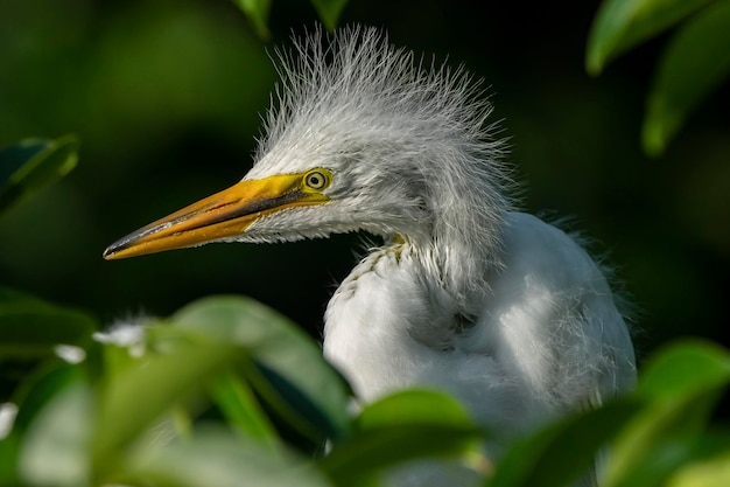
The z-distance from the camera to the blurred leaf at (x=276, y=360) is 73.6 cm.
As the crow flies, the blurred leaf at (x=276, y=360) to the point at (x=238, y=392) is 3.3 cm.
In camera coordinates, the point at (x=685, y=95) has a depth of 79.7 cm.
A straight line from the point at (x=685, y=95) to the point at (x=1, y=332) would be 30.5 cm long.
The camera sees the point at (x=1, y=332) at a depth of 76.1 cm.
